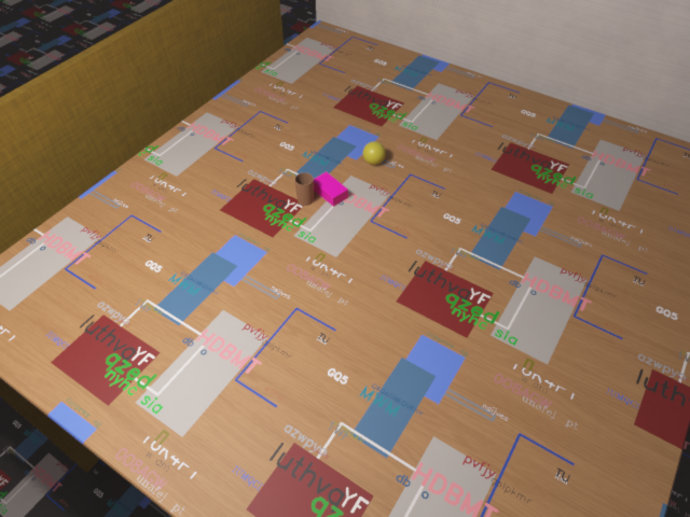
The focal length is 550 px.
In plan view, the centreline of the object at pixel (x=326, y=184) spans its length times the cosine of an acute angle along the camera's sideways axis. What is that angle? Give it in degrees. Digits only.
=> 49
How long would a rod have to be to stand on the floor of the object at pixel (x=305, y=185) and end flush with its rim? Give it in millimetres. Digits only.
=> 48
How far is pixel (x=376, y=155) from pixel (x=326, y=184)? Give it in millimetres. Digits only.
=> 115
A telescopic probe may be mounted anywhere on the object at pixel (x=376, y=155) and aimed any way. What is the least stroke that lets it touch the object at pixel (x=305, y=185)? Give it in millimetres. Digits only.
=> 125
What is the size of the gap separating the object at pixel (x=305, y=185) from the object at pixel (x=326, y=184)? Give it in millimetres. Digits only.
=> 11
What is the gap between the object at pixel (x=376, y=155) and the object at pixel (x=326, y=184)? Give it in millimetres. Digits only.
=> 80
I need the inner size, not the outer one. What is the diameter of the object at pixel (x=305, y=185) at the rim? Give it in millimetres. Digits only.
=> 30
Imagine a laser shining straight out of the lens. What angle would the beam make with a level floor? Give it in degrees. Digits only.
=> 51
